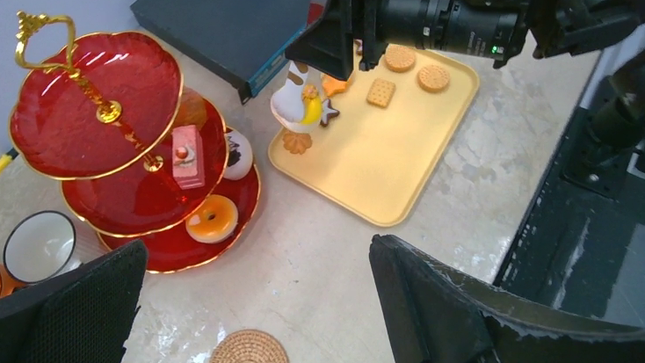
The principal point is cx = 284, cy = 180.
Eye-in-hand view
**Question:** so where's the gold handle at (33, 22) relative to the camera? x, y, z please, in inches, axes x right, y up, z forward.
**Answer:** -6.5, 4.1, 9.7

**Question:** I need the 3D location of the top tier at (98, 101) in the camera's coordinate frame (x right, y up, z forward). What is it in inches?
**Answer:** -6.5, 2.8, 13.1

